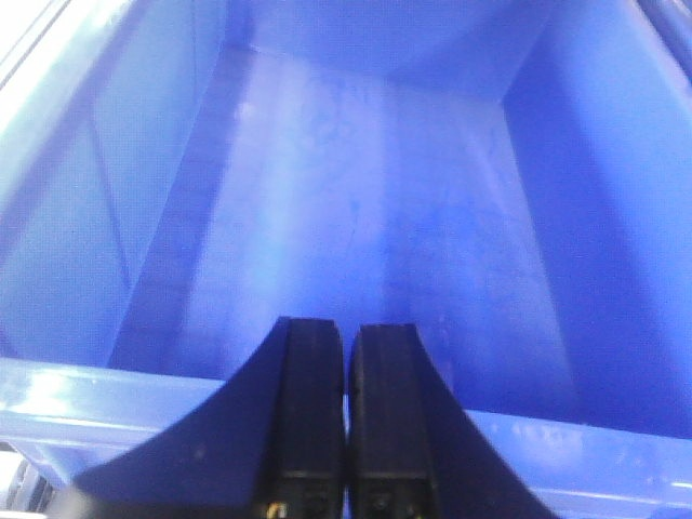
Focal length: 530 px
* **range to the empty blue bin at 65,402:** 0.148m
* **range to the point at 539,322:** 0.404m
* **range to the point at 307,285:** 0.384m
* **range to the point at 523,157:** 0.517m
* **range to the point at 164,308:** 0.348m
* **range to the point at 32,449:** 0.163m
* **the point at 77,54 behind the point at 304,414 (depth):** 0.154m
